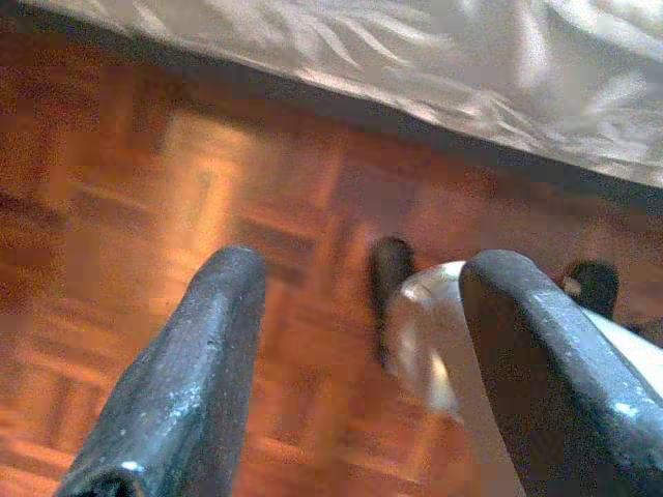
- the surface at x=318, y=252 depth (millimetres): 659
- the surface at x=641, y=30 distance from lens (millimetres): 252
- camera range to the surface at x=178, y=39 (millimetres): 384
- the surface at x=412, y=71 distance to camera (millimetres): 335
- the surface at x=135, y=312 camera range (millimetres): 672
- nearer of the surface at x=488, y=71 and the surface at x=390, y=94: surface at x=488, y=71
